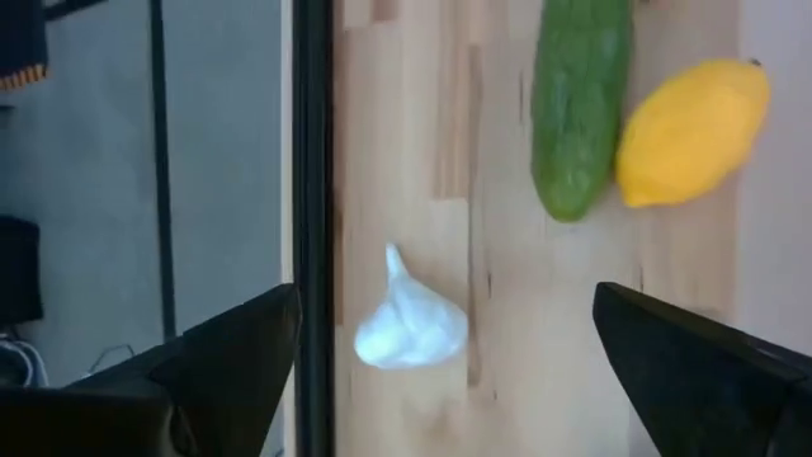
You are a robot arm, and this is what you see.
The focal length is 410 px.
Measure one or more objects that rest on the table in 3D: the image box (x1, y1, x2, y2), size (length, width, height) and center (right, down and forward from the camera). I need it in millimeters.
yellow lemon: [615, 58, 770, 207]; [61, 45, 44]; [122, -38, 181] mm
white garlic bulb: [354, 244, 468, 369]; [61, 53, 52]; [9, 43, 230] mm

